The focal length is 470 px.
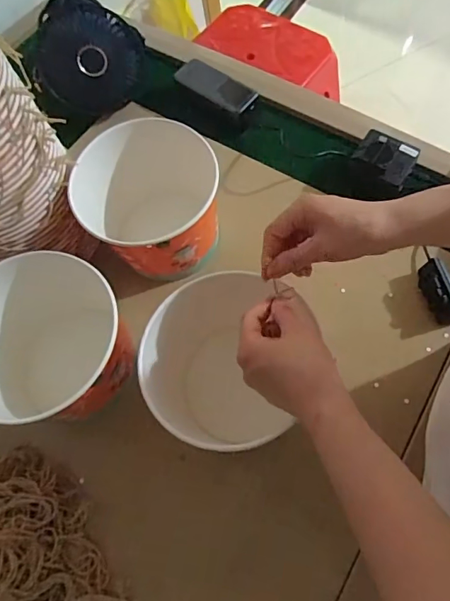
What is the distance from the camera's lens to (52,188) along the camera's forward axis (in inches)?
20.19

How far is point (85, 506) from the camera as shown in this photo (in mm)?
518

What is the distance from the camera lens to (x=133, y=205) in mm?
627

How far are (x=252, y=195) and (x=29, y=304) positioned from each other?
31.4 centimetres

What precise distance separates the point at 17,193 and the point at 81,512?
1.074 feet

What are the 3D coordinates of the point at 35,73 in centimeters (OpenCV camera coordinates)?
(-27.0, -32.8, 67.1)

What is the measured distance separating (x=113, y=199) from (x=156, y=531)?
1.280ft

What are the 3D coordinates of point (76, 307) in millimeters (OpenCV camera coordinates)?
(-179, 5, 595)

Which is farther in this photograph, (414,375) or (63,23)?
(63,23)

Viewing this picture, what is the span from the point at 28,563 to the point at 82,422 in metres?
0.139

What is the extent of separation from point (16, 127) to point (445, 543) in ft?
1.563

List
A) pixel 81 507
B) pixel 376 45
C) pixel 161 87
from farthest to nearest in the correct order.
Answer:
pixel 376 45, pixel 161 87, pixel 81 507

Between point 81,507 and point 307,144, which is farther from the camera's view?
point 307,144

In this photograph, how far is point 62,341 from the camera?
57.9 centimetres

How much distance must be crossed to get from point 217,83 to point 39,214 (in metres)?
0.331

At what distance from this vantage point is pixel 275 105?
68.5 centimetres

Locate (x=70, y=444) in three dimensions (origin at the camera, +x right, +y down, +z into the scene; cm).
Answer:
(-16.6, 15.4, 54.7)

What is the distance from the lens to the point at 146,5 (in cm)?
113.3

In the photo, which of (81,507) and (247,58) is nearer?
(81,507)

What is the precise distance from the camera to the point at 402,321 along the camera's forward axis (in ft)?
1.811

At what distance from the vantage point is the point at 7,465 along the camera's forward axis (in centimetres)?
52.2

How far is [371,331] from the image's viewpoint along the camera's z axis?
815 millimetres

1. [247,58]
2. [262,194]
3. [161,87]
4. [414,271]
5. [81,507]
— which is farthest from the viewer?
[247,58]
